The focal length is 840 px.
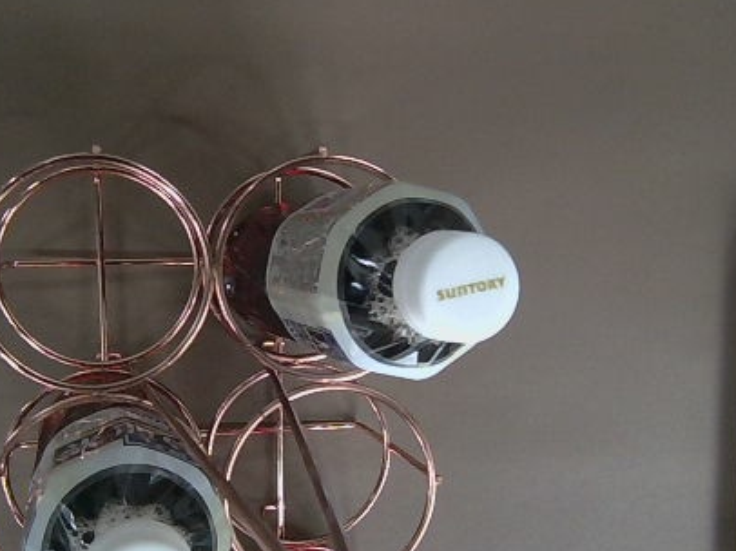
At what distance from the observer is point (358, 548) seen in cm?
44.7

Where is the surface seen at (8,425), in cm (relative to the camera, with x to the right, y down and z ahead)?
(-17.9, 7.4, 40.4)

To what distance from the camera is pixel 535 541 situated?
1.540ft

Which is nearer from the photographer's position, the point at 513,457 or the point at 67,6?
the point at 67,6

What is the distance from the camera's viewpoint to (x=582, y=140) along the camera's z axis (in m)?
0.463

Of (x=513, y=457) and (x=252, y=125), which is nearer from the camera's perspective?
(x=252, y=125)

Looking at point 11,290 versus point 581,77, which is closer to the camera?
point 11,290

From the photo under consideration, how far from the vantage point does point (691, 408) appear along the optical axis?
486 millimetres

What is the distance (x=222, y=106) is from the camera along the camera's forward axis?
1.381 feet

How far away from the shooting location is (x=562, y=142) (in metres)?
0.461

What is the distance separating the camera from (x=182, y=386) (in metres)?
0.422

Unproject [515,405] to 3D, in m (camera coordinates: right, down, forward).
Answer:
(0.080, 0.071, 0.463)

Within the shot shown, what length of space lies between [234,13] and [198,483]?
25.2 centimetres

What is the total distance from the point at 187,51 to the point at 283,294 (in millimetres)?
163

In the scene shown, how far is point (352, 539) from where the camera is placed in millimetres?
447

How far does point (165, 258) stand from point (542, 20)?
23.0cm

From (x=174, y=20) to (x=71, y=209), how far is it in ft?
0.344

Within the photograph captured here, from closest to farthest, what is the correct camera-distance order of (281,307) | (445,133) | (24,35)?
(281,307)
(24,35)
(445,133)

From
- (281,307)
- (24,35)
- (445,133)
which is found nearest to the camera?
(281,307)

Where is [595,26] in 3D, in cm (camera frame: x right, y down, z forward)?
(11.8, -13.0, 46.2)

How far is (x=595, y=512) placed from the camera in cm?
47.6

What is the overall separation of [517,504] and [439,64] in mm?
240

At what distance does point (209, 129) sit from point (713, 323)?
29.5cm
